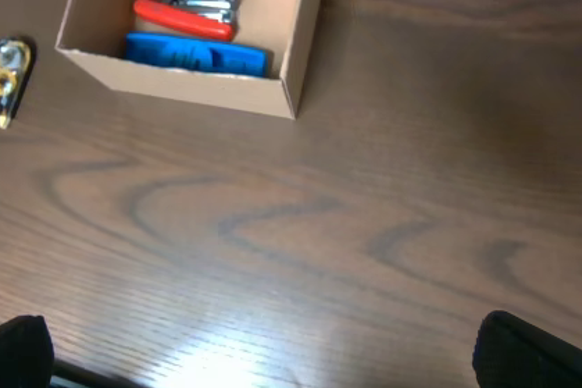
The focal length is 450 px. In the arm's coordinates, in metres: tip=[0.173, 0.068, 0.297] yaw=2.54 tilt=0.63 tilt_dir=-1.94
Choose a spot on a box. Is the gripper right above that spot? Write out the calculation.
Box: at (291, 66)
Going straight down, the gripper lands at: (316, 284)
Offset right in the image ≈ -0.014 m
Offset up in the image ≈ 0.167 m
Image right, in the arm's axes = (cos(yaw), sin(yaw)) = (cos(2.54), sin(2.54)) = (-0.824, 0.566)
Image up, in the arm's axes = (-sin(yaw), cos(yaw)) = (-0.566, -0.824)
Move = offset right × image right + offset up × image up = -0.014 × (-0.824, 0.566) + 0.167 × (-0.566, -0.824) = (-0.083, -0.146) m
Target = tip + move = (0.173, 0.068) + (-0.083, -0.146) = (0.090, -0.078) m
Distance to move = √((-0.083)² + (-0.146)²) = 0.168 m
Lined up (within 0.02 m)? 0.168 ≥ 0.02, so no
